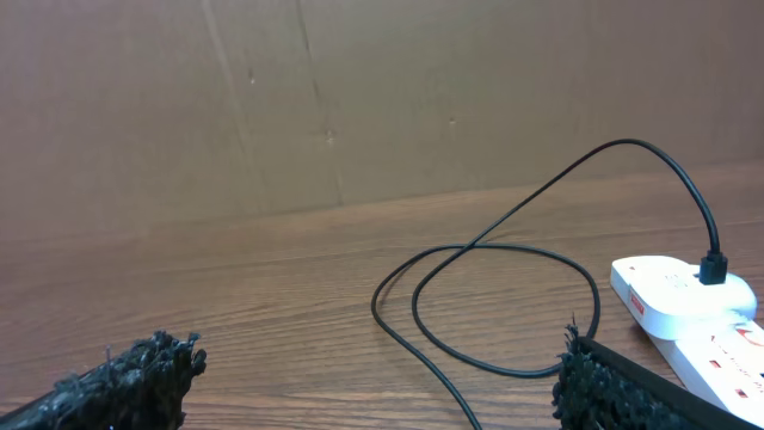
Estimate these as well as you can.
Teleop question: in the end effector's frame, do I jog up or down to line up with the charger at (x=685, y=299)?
Down.

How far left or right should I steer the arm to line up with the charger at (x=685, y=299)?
21.0 cm to the right.

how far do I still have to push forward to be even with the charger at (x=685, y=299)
14.5 cm.

